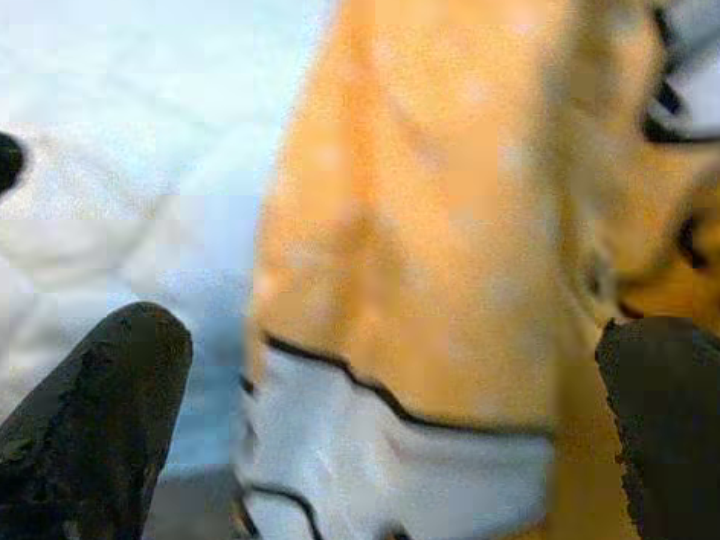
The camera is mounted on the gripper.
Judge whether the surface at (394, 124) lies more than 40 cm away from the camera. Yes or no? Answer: no
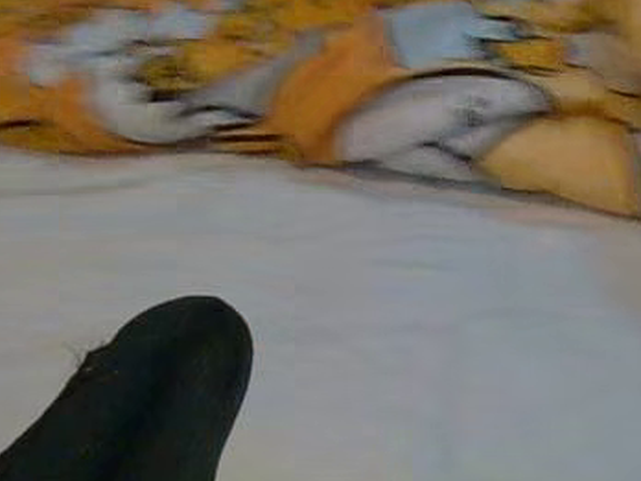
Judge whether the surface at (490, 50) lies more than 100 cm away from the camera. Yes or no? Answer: no
